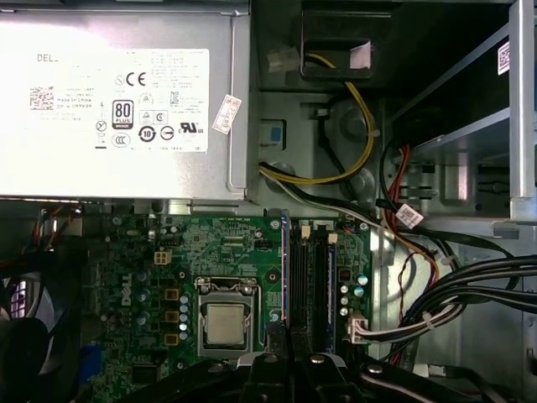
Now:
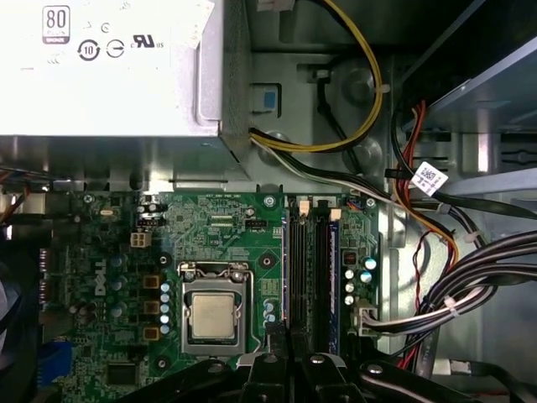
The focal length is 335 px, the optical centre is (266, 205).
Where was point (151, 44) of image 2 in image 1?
[194, 130]
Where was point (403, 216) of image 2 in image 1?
[392, 237]
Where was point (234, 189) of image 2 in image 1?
[244, 213]
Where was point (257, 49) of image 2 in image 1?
[265, 89]
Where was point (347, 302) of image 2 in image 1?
[342, 313]
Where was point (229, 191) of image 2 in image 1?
[240, 214]
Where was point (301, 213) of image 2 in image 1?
[303, 236]
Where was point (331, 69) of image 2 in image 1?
[329, 107]
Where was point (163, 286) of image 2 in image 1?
[182, 298]
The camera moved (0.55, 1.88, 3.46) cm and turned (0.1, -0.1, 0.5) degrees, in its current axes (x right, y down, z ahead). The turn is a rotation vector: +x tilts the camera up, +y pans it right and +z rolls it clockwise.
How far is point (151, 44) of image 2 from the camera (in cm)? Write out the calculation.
Match in image 1: (194, 130)
Lens distortion: small
Corrected for the turn = (194, 130) rotated by (-0.1, 0.1, -0.5) degrees = (194, 131)
Parallax in y = 131 − 44 = 87 px
Pixels from centre = 131 − 205 = -74 px
Depth = (focal length × move down − pixels from centre × move ahead) ÷ parallax = (335 × 1.88 − (-74) × 3.46) ÷ 87 = (629.8 − (-256.04)) ÷ 87 = 885.84 ÷ 87 = 10.2 cm
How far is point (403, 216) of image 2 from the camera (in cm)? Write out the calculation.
Match in image 1: (392, 237)
Lens distortion: small
Corrected for the turn = (392, 237) rotated by (-0.1, 0.1, -0.5) degrees = (393, 237)
Parallax in y = 237 − 216 = 21 px
Pixels from centre = 237 − 205 = 32 px
Depth = (focal length × move down − pixels from centre × move ahead) ÷ parallax = (335 × 1.88 − 32 × 3.46) ÷ 21 = (629.8 − 110.72) ÷ 21 = 519.08 ÷ 21 = 24.7 cm
